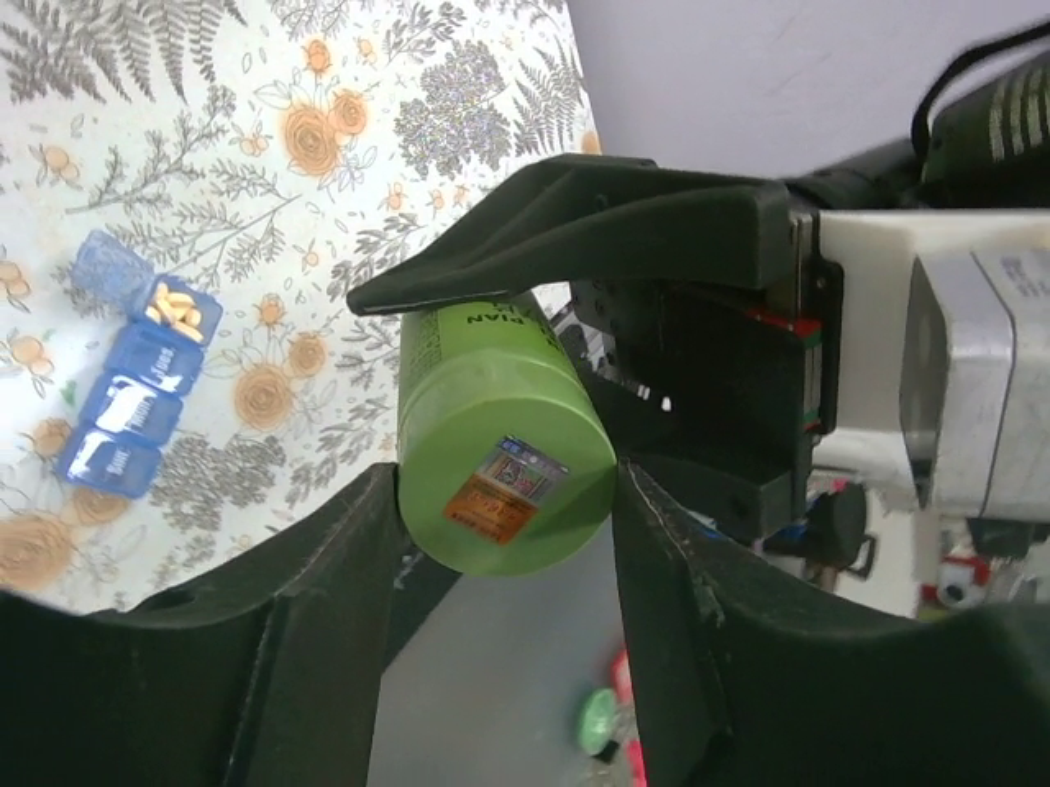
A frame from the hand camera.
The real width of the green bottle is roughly 0.044 m.
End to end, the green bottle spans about 0.073 m.
